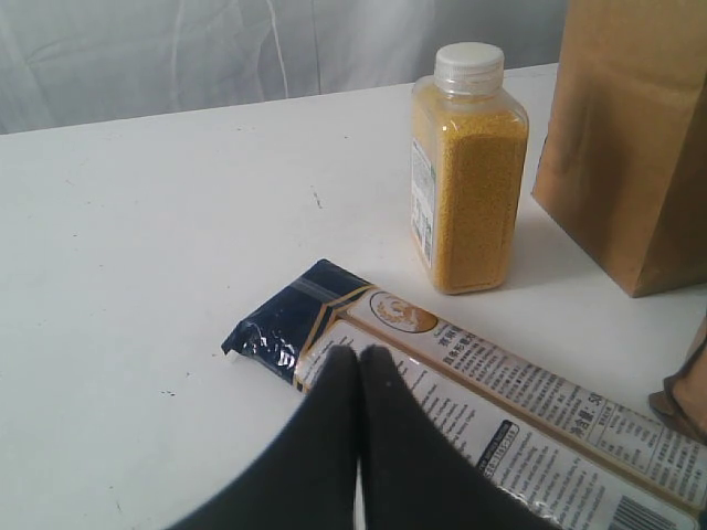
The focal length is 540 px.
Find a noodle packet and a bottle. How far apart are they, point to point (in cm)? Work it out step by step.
Noodle packet: pixel (497, 387), depth ≈ 27.2 cm
Bottle: pixel (470, 178), depth ≈ 32.0 cm
Offset across the image ≈ 11.0 cm
Depth offset = 32.0 - 27.2 = 4.8 cm
Total distance = √(offset across the image² + depth offset²) = √(11.0² + 4.8²) = 12.0 cm
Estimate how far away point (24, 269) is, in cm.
42.9
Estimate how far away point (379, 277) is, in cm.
40.1
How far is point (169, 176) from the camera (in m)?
0.555
